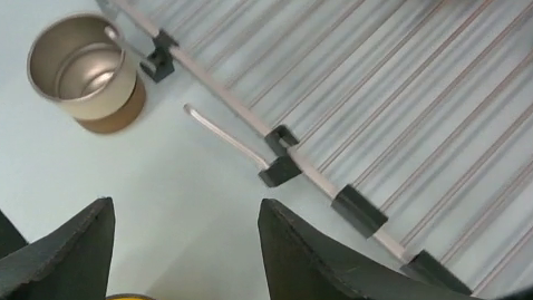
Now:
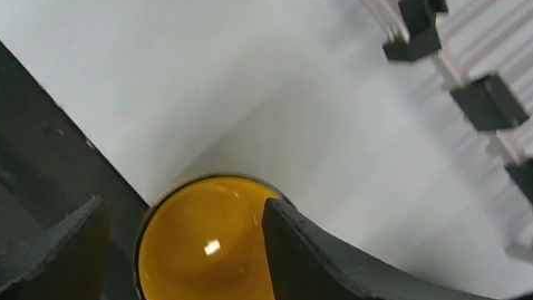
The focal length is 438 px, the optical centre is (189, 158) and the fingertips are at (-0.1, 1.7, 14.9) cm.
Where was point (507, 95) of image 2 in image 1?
[362, 201]
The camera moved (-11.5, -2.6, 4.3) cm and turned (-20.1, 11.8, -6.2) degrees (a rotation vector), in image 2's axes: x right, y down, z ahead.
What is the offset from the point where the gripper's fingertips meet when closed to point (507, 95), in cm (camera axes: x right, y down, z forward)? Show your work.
Same point in image 1: (362, 201)
Lens distortion: small
With the camera's turn undone = (362, 201) rotated by (20.1, -11.8, 6.2) degrees = (269, 60)
Disparity in x = 269 − 507 = -238 px
Pixels from centre = 269 − 189 = 80 px
Depth = (focal length × move right − pixels from centre × move ahead) / disparity = (438 × (-11.5) − 80 × 4.3) / (-238) = (-5037 − 344) / (-238) = -5381 / (-238) = 22.6 cm
Right of the camera ≈ 16.7 cm
Down from the camera ≈ -3.3 cm
From the fingertips = (right, down, depth) − fingertips = (16.7, -3.3, 22.6) − (-0.1, 1.7, 14.9) = (16.8, -5.0, 7.7) cm
If I closed now, would that point be between the fingertips? no
